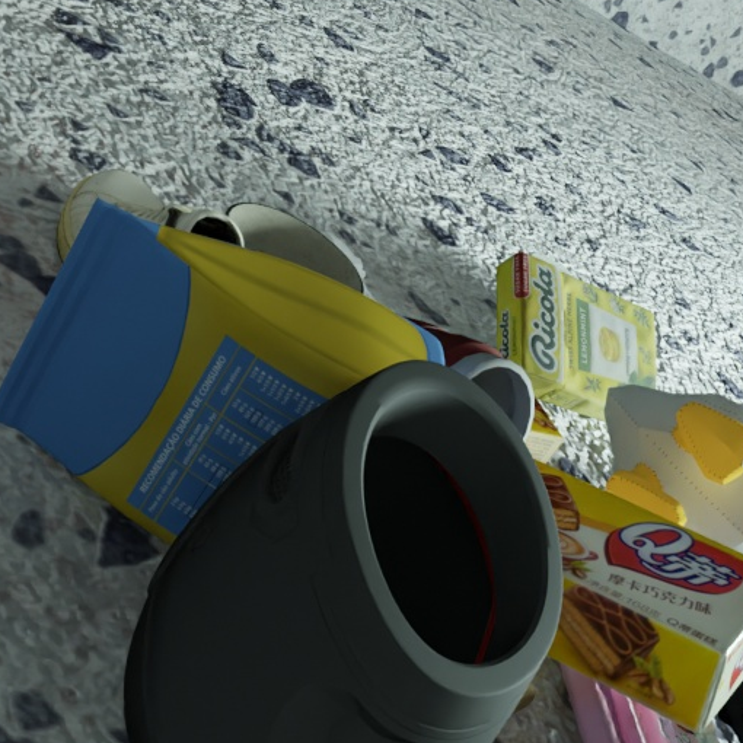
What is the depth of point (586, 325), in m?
1.191
